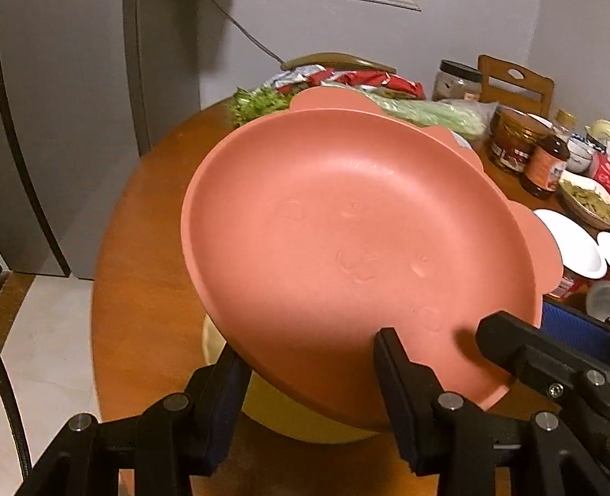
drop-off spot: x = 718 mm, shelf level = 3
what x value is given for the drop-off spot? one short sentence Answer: the drop-off x value is 718 mm.
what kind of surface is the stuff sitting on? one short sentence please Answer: it's all on a round brown wooden table.
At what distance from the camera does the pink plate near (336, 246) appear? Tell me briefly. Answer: Around 5.7 in.
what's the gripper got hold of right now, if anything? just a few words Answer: a pink plate with rounded ears
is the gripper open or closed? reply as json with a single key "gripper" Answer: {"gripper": "closed"}
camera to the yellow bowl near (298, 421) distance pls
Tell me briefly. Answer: Approximately 7.3 in.
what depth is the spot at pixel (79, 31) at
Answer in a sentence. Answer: I'd say 21.6 in.
